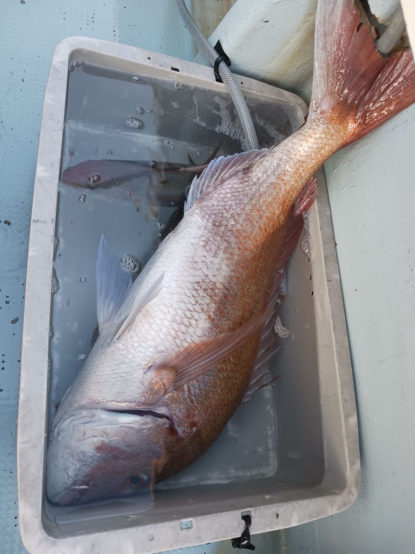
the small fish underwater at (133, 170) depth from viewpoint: 0.757 m
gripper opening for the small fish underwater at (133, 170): 0.058 m
